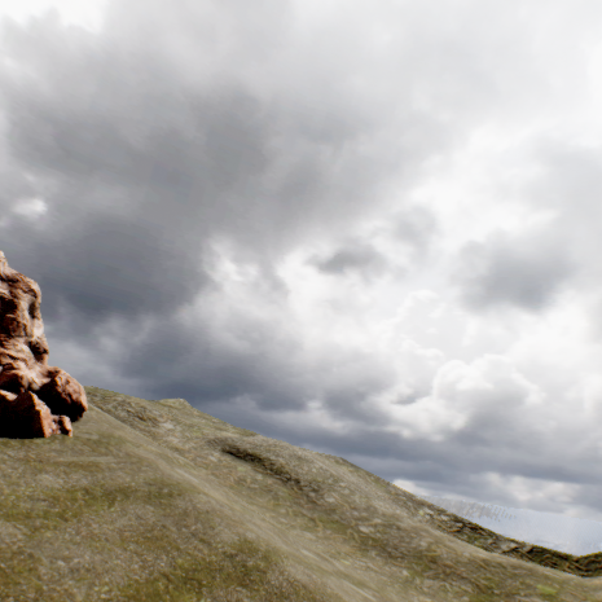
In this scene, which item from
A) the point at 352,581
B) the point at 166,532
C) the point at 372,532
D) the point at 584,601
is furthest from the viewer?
the point at 372,532

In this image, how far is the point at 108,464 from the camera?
36.5 ft

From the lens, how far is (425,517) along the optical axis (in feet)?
144

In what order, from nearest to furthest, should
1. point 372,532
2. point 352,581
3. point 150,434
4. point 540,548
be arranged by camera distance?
point 352,581 → point 372,532 → point 150,434 → point 540,548

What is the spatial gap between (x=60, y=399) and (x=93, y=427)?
1502 mm

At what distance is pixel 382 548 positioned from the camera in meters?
23.3

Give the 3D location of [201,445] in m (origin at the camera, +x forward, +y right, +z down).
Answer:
(33.78, -8.37, 12.18)

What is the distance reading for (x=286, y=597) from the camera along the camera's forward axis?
830 cm

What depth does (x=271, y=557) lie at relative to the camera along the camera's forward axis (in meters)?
9.70

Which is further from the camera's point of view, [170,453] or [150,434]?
[150,434]

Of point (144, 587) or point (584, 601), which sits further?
point (584, 601)

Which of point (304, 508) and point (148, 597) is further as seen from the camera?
point (304, 508)

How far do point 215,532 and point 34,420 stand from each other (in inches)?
237

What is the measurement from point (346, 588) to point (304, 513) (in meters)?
15.1

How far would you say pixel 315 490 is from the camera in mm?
29681

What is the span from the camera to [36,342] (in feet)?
52.4

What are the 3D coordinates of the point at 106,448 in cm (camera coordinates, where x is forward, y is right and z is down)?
(1207, -585, 447)

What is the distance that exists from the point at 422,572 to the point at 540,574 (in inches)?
280

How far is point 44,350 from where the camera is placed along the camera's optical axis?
1605cm

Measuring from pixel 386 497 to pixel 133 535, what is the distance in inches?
1562

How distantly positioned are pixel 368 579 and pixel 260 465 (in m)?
16.3

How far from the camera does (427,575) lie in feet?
70.2

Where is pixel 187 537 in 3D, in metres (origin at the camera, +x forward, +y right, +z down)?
(9.17, -2.61, 5.43)
